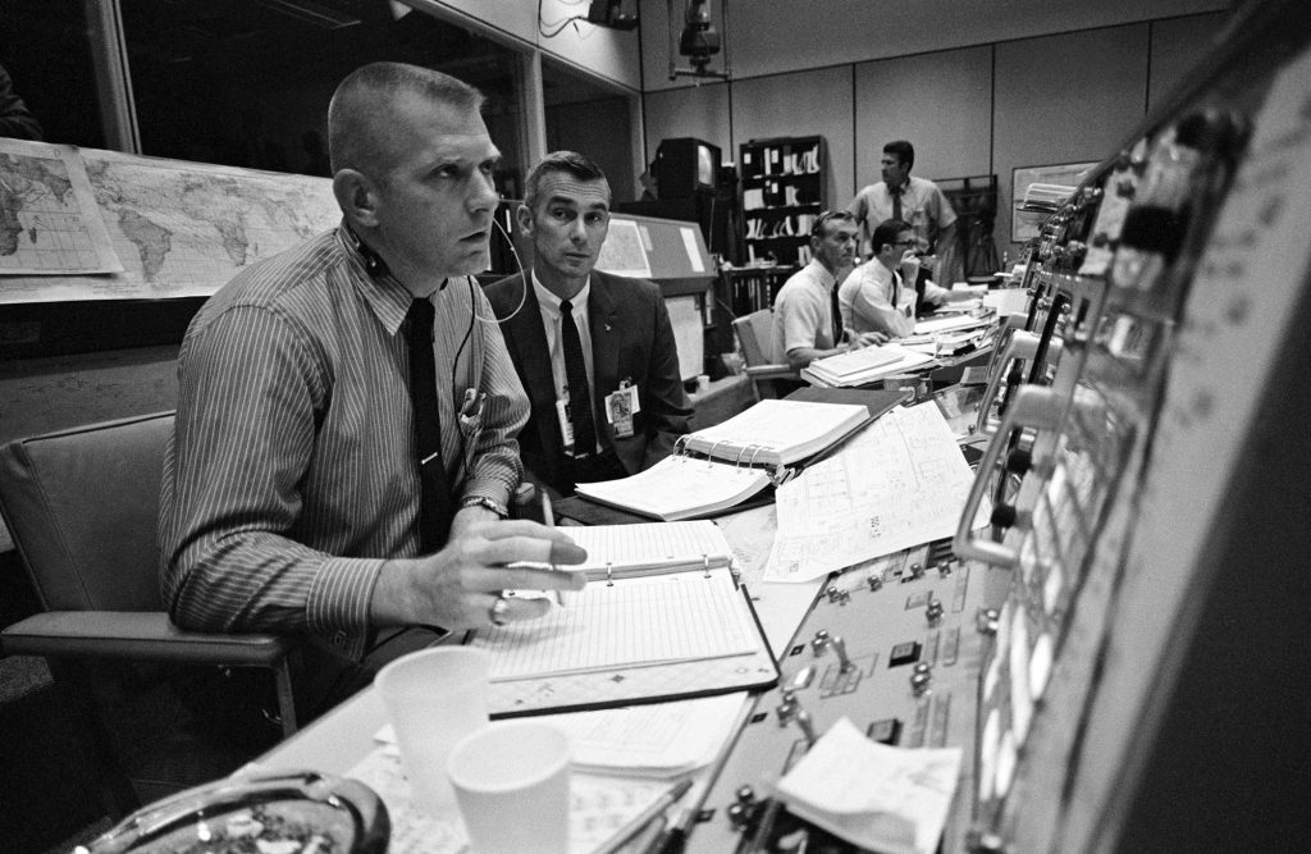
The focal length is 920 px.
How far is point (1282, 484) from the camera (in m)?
0.555
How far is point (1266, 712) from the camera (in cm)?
57.9
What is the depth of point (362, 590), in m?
0.898
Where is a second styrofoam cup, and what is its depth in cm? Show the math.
Location: (434, 713)
Edge pixels: (424, 811), (442, 647)
Apparent size = sqrt((442 - 424)^2 + (811 - 647)^2) = 165 px
Actual size ≈ 10.8 cm
Distance from the camera = focal length * actual size / apparent size = 920 * 10.8 / 165 = 60.2 cm
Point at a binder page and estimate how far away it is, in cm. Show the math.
Location: (626, 628)
Edge pixels: (475, 645), (748, 608)
Apparent size = sqrt((748 - 475)^2 + (645 - 608)^2) = 275 px
Actual size ≈ 24.5 cm
Distance from the camera = focal length * actual size / apparent size = 920 * 24.5 / 275 = 82.0 cm
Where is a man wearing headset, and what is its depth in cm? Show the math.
Location: (348, 410)
Edge pixels: (328, 693), (423, 68)
Apparent size = sqrt((423 - 328)^2 + (693 - 68)^2) = 632 px
Actual size ≈ 77.1 cm
Distance from the camera = focal length * actual size / apparent size = 920 * 77.1 / 632 = 112.2 cm
